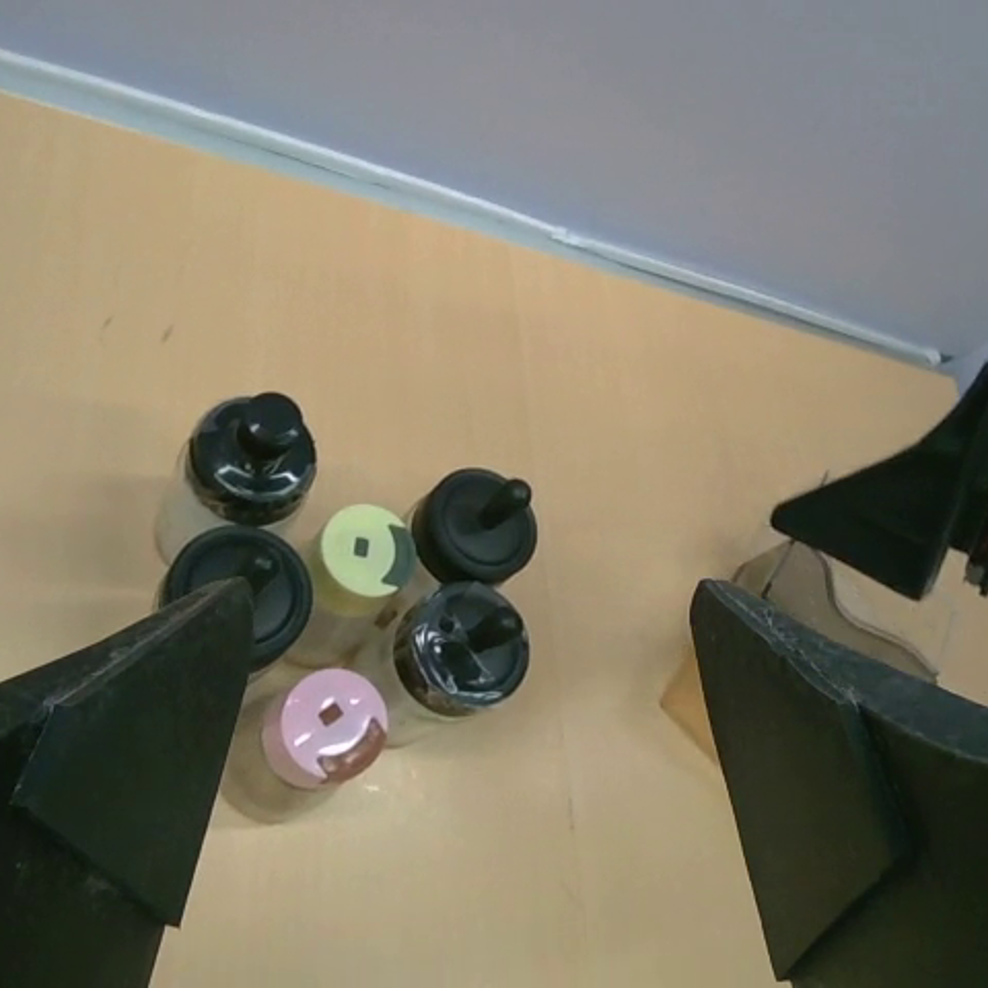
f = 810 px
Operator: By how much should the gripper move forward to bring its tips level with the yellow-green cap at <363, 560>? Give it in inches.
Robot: Roughly 5.2in.
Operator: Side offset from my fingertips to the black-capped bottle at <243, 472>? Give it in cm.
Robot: 10.8cm left, approximately.
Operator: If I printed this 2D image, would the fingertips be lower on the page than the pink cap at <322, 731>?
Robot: No.
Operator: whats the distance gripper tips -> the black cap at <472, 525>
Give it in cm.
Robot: 25.4cm from the fingertips.
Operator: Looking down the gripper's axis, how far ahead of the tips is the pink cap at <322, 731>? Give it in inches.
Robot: That'd be 2.2in.
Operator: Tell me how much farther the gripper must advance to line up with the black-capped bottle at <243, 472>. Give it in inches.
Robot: 6.0in from the fingertips.
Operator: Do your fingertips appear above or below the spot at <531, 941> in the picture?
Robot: In the picture, the fingertips are above the spot at <531, 941>.
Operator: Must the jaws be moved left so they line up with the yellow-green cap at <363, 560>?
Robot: yes
